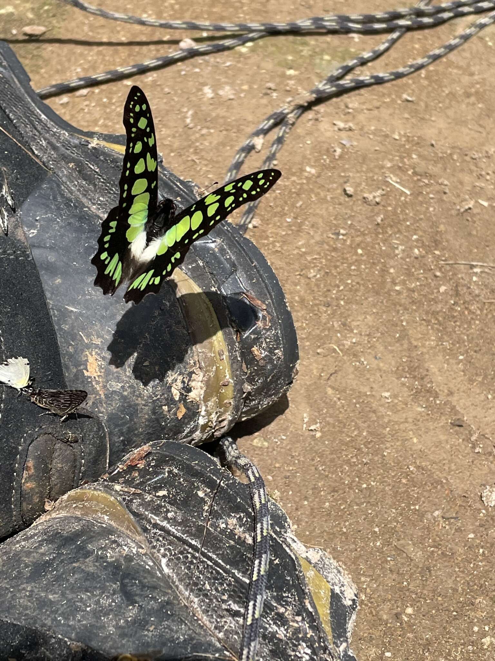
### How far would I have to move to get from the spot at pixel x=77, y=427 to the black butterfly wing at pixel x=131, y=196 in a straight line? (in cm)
Roughly 6.7 cm in a straight line.

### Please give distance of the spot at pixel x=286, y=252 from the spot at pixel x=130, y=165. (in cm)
My estimate is 13.4 cm.

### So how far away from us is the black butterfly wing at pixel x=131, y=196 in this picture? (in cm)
That's 26.8 cm.

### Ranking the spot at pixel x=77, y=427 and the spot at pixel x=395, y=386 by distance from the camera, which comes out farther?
The spot at pixel x=395, y=386 is further.

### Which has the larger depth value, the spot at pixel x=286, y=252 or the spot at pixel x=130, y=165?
I think the spot at pixel x=286, y=252.

